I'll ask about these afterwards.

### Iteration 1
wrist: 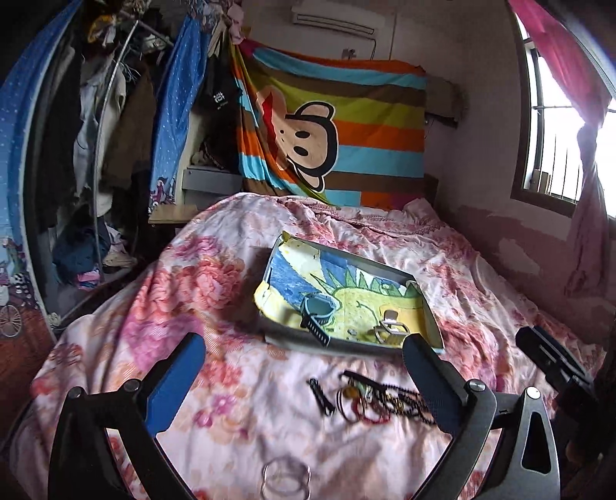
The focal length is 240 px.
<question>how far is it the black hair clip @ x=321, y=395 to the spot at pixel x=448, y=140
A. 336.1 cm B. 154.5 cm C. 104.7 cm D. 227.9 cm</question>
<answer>D. 227.9 cm</answer>
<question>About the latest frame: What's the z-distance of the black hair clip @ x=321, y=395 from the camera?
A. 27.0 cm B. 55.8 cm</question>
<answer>A. 27.0 cm</answer>
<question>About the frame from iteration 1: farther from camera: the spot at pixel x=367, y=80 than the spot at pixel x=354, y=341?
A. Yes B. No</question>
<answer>A. Yes</answer>

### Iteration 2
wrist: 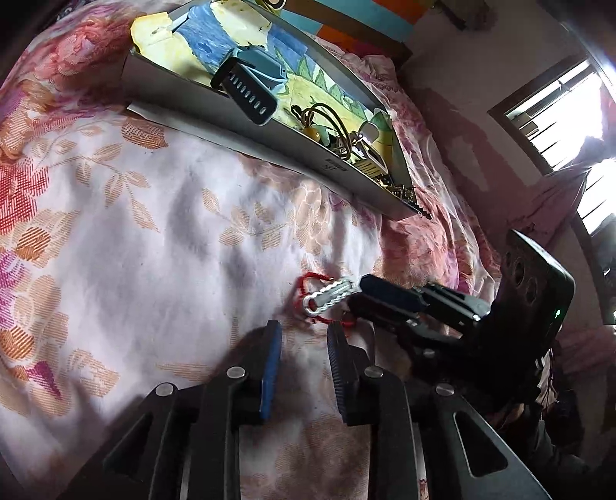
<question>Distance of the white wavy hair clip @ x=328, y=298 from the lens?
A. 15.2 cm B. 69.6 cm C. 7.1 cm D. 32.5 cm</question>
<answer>A. 15.2 cm</answer>
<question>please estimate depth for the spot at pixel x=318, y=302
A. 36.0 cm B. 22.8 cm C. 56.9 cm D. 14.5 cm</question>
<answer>D. 14.5 cm</answer>
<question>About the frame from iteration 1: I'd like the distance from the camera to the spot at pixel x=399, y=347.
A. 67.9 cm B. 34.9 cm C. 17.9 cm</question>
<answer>B. 34.9 cm</answer>
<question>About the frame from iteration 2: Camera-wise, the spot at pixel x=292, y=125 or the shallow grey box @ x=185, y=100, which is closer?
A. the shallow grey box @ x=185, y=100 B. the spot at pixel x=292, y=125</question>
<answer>A. the shallow grey box @ x=185, y=100</answer>

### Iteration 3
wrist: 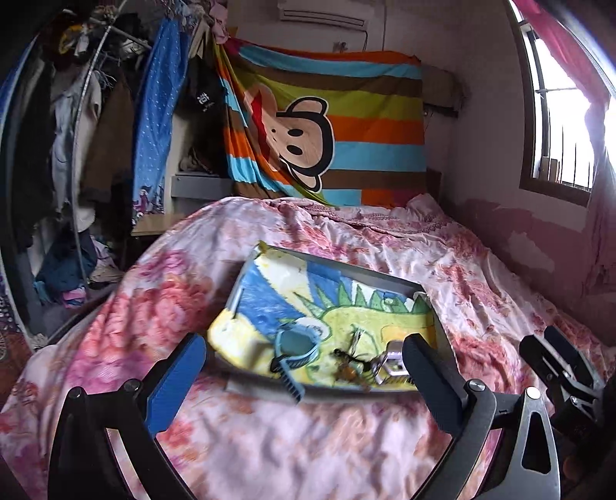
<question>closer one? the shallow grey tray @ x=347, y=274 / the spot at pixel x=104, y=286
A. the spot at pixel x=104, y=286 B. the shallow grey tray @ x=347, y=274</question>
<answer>B. the shallow grey tray @ x=347, y=274</answer>
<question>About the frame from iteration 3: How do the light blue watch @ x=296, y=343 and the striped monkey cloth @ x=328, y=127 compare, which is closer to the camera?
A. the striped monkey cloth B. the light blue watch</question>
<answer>B. the light blue watch</answer>
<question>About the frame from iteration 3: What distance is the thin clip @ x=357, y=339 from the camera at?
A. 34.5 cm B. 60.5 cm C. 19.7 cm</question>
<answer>A. 34.5 cm</answer>
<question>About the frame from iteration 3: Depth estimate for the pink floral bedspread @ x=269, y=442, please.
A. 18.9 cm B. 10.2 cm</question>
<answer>A. 18.9 cm</answer>
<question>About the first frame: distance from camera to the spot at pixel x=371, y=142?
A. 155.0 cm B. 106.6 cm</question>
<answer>A. 155.0 cm</answer>
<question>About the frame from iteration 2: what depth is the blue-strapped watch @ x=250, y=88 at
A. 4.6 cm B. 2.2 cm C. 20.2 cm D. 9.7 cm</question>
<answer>D. 9.7 cm</answer>
